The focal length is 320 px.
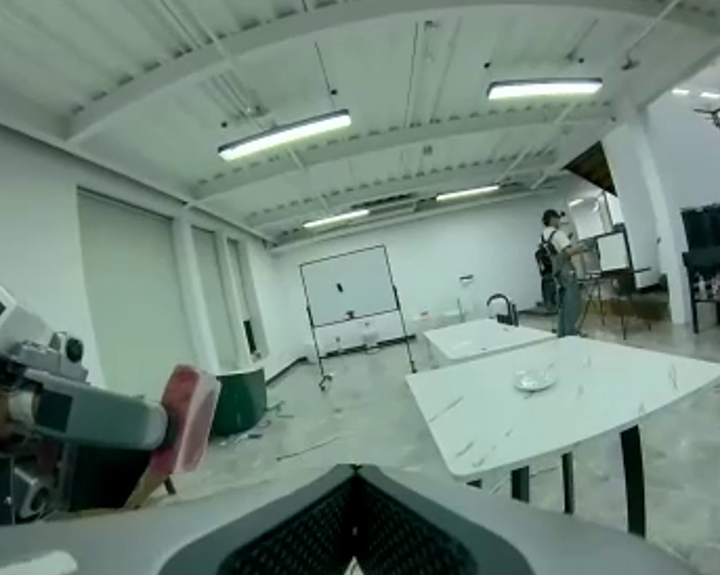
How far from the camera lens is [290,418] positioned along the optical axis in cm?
321.2

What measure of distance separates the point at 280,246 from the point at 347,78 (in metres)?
3.174

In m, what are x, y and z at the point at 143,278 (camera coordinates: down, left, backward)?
(-0.133, 2.377, -3.119)

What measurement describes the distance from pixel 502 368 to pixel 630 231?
15.273ft

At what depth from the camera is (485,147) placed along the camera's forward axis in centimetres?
449.8

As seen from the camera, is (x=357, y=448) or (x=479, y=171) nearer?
(x=357, y=448)

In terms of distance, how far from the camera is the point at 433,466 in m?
1.734

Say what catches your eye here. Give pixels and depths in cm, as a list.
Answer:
- plate [536, 382]: 75.9 cm
- meat [185, 424]: 15.3 cm

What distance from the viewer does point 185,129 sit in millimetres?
2603

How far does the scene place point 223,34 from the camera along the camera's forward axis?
1.701 meters

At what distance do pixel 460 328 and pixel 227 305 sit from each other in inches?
135.64

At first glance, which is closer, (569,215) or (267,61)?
(267,61)

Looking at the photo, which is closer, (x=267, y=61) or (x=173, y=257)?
(x=267, y=61)

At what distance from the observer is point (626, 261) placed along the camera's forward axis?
2.910 meters

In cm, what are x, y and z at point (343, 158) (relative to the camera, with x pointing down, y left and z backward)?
(-153.7, 20.0, -365.7)

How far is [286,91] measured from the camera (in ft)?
8.228

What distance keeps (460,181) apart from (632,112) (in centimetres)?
266.0

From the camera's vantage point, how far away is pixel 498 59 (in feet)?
8.084
